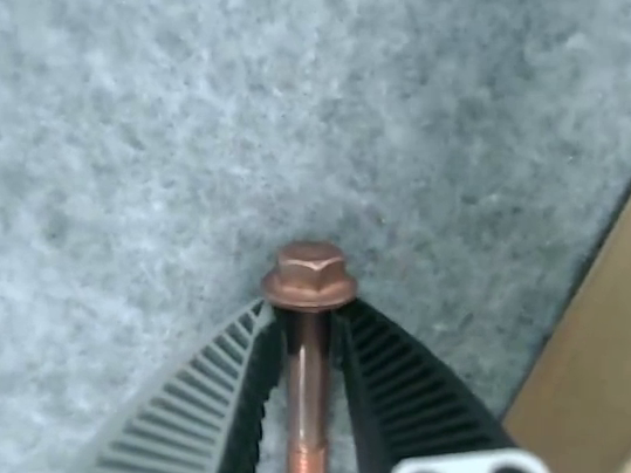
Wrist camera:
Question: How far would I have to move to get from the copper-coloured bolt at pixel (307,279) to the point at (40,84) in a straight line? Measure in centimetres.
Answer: 6.6

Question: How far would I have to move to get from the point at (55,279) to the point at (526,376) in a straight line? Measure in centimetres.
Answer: 11.8

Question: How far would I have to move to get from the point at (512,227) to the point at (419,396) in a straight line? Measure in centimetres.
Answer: 5.9

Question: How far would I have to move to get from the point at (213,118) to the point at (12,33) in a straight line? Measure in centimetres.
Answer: 4.1

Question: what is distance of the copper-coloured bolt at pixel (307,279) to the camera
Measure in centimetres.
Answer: 10.8

